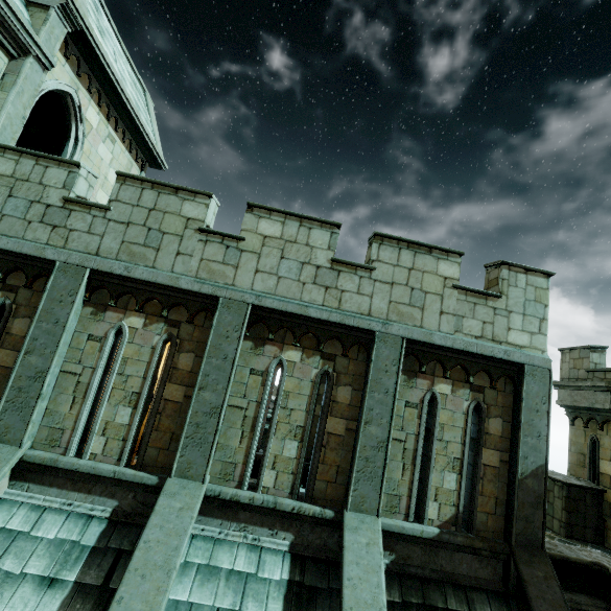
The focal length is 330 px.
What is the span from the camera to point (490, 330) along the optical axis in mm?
6974

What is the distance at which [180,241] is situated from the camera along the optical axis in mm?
6910

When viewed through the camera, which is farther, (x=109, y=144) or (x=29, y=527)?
(x=109, y=144)

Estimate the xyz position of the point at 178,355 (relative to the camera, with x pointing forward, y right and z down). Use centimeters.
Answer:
(664, -250, 99)

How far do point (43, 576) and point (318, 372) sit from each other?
5.27 meters

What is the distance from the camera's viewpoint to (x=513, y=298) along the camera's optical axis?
7167mm

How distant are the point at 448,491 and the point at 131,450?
6.08 meters

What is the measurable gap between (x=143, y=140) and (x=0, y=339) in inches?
379

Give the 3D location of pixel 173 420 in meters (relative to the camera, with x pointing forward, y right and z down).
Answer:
(6.38, -2.49, 2.18)

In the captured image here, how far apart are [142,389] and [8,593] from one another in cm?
322

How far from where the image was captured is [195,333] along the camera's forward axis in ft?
22.1

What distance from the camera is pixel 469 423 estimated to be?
6684 millimetres

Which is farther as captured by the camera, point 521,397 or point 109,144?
point 109,144

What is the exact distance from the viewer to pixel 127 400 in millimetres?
6401

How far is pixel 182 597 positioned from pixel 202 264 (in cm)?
560

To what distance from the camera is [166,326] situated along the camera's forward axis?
6.74 meters

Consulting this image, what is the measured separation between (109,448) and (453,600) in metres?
6.69

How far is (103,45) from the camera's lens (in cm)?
1016

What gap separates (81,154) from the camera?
35.3 feet

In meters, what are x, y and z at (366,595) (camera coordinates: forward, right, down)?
(5.08, 0.93, 4.46)

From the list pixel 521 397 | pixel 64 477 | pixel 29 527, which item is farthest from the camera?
pixel 521 397

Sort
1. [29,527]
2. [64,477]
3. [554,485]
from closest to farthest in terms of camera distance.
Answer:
[29,527] < [64,477] < [554,485]

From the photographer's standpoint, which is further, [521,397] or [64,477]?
[521,397]
